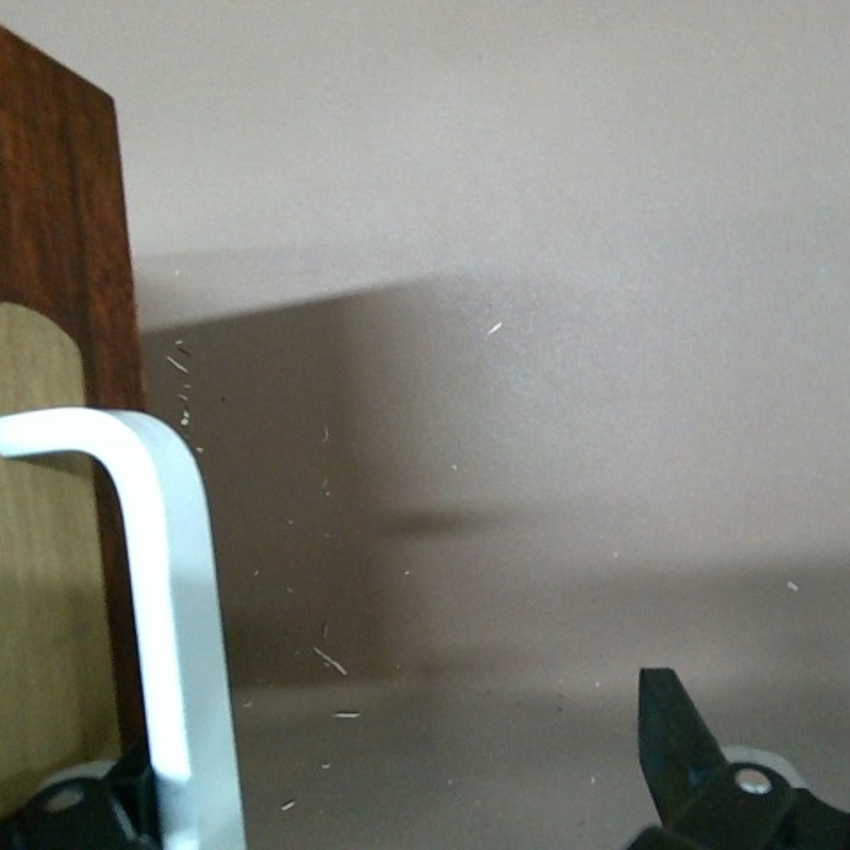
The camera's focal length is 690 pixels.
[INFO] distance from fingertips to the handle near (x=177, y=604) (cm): 7.4
